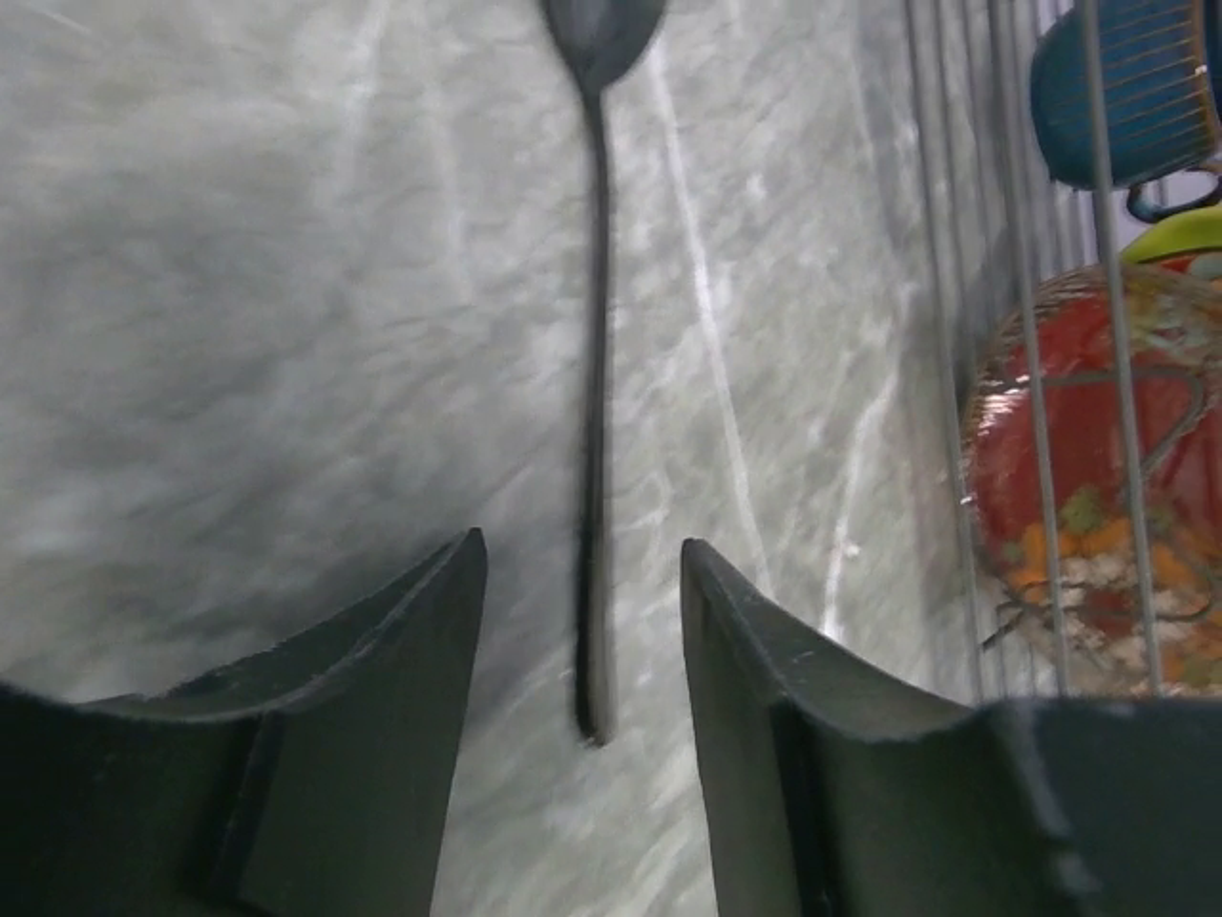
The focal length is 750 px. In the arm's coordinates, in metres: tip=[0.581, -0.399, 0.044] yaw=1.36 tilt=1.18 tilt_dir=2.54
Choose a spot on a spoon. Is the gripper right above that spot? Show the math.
Spoon: at (600, 37)
Going straight down, the gripper lands at: (521, 553)
Offset right in the image ≈ 0.009 m
Offset up in the image ≈ 0.125 m
Image right, in the arm's axes = (cos(yaw), sin(yaw)) = (cos(1.36), sin(1.36)) = (0.209, 0.978)
Image up, in the arm's axes = (-sin(yaw), cos(yaw)) = (-0.978, 0.209)
Move = offset right × image right + offset up × image up = 0.009 × (0.209, 0.978) + 0.125 × (-0.978, 0.209) = (-0.120, 0.035) m
Target = tip + move = (0.581, -0.399) + (-0.120, 0.035) = (0.461, -0.364) m
Length of the move = √((-0.120)² + 0.035²) = 0.125 m
Lined up (within 0.02 m)? 0.125 ≥ 0.02, so no
